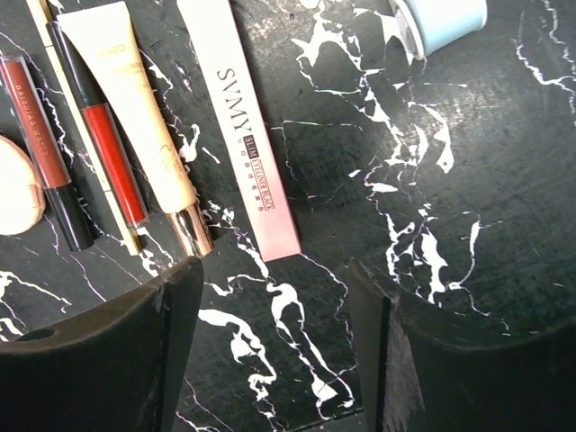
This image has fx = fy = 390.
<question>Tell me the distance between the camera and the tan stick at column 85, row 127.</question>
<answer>19.9 cm</answer>
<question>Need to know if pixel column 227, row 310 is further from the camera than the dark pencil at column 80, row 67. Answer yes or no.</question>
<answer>yes</answer>
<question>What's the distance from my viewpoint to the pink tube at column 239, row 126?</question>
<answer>18.1 cm</answer>
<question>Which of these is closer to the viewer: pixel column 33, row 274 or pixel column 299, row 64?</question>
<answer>pixel column 299, row 64</answer>
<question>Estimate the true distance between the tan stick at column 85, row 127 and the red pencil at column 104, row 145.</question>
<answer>1.5 cm</answer>
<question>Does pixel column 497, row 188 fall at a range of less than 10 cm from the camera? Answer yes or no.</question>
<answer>no</answer>
